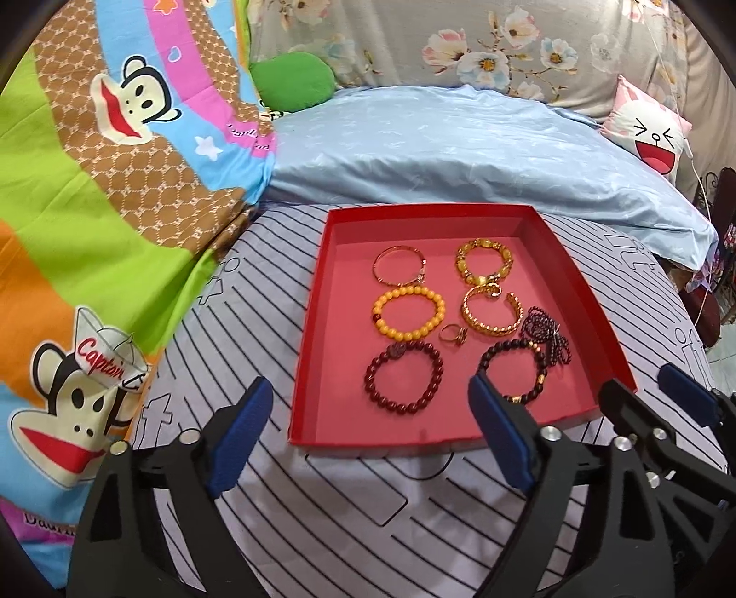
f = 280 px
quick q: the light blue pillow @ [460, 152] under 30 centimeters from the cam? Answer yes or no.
no
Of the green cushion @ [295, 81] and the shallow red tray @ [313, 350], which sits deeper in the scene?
green cushion
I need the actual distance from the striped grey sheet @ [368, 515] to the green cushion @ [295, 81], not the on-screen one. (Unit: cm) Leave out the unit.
113.7
